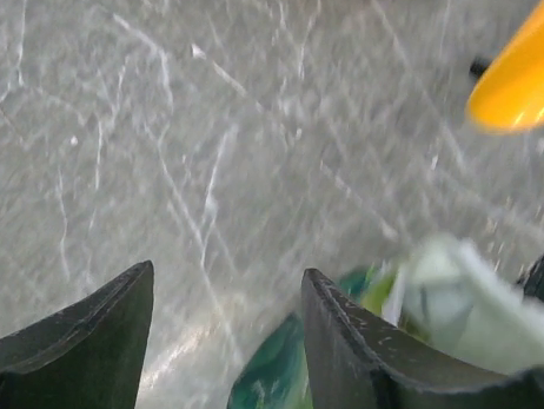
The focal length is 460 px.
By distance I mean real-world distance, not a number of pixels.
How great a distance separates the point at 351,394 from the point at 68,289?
0.457 metres

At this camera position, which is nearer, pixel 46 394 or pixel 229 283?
pixel 46 394

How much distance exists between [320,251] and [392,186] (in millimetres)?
100

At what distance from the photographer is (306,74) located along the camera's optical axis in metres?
0.524

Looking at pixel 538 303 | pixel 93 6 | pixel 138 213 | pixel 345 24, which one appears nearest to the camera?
pixel 538 303

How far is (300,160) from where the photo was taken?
1.621ft

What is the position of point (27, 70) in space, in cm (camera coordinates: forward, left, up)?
(55.8, 30.4, 16.7)

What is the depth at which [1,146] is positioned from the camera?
20.84 inches

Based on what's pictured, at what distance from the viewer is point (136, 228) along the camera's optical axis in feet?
1.596

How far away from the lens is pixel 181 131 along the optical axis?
1.693 ft

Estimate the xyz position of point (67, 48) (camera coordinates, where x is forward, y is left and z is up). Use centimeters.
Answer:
(56.2, 25.4, 19.3)

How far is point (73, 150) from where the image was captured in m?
0.520

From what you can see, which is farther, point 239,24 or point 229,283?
point 239,24

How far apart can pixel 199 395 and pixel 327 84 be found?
352 mm

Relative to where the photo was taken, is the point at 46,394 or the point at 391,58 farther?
the point at 391,58

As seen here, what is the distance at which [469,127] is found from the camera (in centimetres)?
49.0

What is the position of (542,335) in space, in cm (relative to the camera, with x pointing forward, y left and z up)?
(23.1, -13.3, -6.5)

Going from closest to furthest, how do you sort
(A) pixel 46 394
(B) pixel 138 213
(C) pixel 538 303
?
1. (A) pixel 46 394
2. (C) pixel 538 303
3. (B) pixel 138 213

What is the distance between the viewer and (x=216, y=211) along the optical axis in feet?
1.591

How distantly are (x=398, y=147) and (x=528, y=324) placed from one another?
0.281 meters

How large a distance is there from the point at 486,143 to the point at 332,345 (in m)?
0.448

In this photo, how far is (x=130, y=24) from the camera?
56.5 centimetres

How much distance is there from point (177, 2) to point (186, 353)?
414 millimetres
